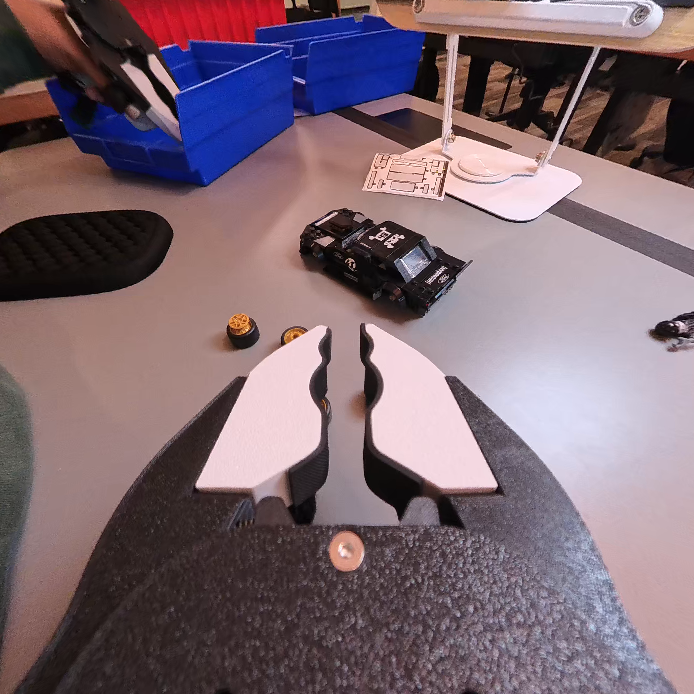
closest between the black lego car at (379, 259) and the bin at (232, 112): The black lego car.
point (306, 376) or the grey table at (526, 375) in front: Point (306, 376).
nearer to lens (point (676, 656) / the sticker sheet at (407, 176)): Point (676, 656).
point (311, 488) distance to camera: 2.9 in.
depth reading for point (102, 213): 13.1 in.
larger camera distance point (428, 84) or point (352, 198): Point (428, 84).
